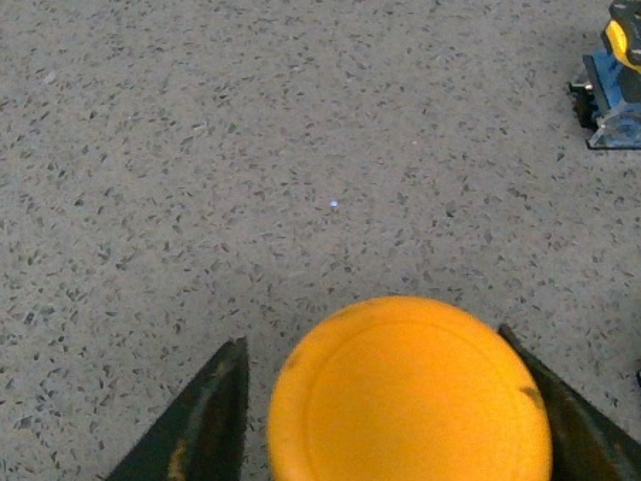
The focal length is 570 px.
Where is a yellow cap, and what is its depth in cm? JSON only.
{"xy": [411, 443], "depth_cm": 7.0}
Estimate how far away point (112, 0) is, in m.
0.217
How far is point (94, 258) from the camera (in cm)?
16.4
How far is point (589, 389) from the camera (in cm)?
15.0
